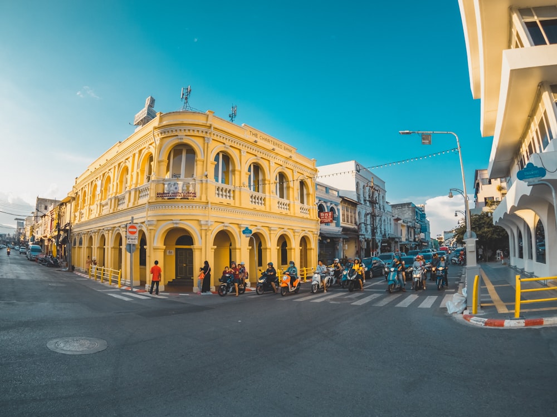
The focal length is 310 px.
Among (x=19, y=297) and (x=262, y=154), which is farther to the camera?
(x=262, y=154)

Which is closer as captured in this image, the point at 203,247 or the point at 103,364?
the point at 103,364

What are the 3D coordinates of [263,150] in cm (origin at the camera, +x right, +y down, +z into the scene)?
(-96, -378, 2025)

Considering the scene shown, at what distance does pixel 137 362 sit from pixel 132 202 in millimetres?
14810

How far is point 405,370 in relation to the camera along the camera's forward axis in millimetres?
4953

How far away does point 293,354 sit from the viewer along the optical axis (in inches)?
228

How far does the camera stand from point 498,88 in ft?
51.0

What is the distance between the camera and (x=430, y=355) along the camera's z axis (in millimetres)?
5641

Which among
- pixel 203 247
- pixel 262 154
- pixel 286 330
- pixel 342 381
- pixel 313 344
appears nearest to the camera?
pixel 342 381

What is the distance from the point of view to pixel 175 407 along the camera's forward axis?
148 inches

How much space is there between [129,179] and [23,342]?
1492 centimetres

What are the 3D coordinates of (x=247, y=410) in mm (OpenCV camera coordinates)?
(-373, 2398, 3693)

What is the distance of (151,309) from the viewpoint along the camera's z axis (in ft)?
35.6

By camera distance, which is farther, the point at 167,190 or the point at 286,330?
the point at 167,190

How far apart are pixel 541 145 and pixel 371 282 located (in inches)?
472

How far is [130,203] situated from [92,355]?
573 inches

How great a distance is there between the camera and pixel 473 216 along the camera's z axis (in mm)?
38750

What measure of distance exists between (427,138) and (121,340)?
15.5 metres

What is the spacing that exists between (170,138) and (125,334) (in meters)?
11.7

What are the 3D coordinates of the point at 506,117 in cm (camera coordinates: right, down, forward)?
(918, -370, 1259)

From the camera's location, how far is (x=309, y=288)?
17812 millimetres

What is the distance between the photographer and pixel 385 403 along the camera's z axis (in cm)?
384

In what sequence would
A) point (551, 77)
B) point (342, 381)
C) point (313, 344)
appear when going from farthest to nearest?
point (551, 77), point (313, 344), point (342, 381)
